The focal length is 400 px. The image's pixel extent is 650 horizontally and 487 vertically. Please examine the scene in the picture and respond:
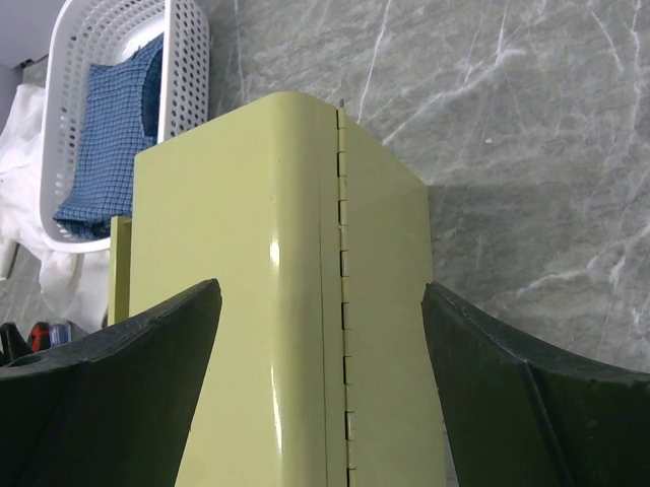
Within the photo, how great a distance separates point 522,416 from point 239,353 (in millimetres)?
141

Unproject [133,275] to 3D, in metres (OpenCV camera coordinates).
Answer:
(-0.126, 0.022, 0.251)

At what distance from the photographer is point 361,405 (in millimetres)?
188

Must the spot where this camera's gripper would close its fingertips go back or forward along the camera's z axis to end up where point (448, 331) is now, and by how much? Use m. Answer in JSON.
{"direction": "back", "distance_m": 0.035}

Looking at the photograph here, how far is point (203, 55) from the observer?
48.6 cm

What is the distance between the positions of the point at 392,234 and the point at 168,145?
5.81 inches

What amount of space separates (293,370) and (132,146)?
0.424m

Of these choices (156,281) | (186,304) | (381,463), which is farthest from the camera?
(156,281)

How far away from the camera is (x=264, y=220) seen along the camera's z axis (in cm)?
18.5

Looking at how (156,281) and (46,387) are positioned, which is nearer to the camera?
(46,387)

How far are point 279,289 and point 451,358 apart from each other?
8.7 cm

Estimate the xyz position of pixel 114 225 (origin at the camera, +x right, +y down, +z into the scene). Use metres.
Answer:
(-0.190, -0.013, 0.346)

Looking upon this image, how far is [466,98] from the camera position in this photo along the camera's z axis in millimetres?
348

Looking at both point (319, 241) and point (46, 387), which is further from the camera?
point (319, 241)

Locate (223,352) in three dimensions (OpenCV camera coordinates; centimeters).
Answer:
(-5.2, 5.4, 19.3)

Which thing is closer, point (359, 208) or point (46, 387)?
point (46, 387)

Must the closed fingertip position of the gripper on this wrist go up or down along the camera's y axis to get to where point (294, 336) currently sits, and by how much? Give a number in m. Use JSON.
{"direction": "down", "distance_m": 0.022}

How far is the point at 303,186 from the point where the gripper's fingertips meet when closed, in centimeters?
5.6

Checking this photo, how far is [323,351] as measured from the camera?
177 mm

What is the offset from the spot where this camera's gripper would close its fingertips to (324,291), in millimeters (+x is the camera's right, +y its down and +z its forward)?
(2, 5, 33)

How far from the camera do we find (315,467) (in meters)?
0.166

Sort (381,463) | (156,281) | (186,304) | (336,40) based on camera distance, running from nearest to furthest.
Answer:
(186,304) < (381,463) < (156,281) < (336,40)

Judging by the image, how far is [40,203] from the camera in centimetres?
50.3

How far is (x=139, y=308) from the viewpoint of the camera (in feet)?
0.797

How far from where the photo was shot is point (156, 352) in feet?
0.321

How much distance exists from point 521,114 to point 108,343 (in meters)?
0.339
